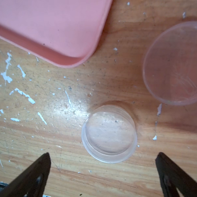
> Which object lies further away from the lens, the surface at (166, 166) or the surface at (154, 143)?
the surface at (154, 143)
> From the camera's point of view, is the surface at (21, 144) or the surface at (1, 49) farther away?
the surface at (21, 144)
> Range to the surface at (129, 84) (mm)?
approx. 114 millimetres
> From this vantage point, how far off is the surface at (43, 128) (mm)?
approx. 161 millimetres
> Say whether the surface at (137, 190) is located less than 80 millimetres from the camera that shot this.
no
